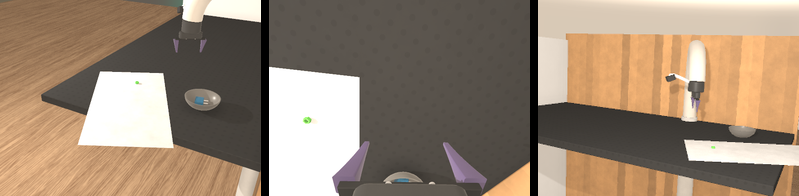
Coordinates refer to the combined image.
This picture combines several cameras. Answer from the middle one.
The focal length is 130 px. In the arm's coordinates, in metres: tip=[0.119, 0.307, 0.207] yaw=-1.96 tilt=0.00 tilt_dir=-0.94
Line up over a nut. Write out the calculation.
Nut: pixel (306, 121)
Where the gripper would land: (403, 103)
Error right in the picture: about -0.205 m
Error up in the picture: about -0.042 m
Picture right, in the arm's axes = (cos(yaw), sin(yaw)) = (cos(-1.96), sin(-1.96)) = (-0.379, -0.925)
Picture up, in the arm's axes = (-sin(yaw), cos(yaw)) = (0.925, -0.379)
Move = error right * picture right + error up * picture up = -0.205 * (-0.379, -0.925) + (-0.042) * (0.925, -0.379) = (0.039, 0.206) m
New position = tip + move = (0.119, 0.307) + (0.039, 0.206) = (0.158, 0.513) m
Distance to move = sqrt(0.039^2 + 0.206^2) = 0.210 m
Already lined up (within 0.02 m)? 0.210 >= 0.02, so no
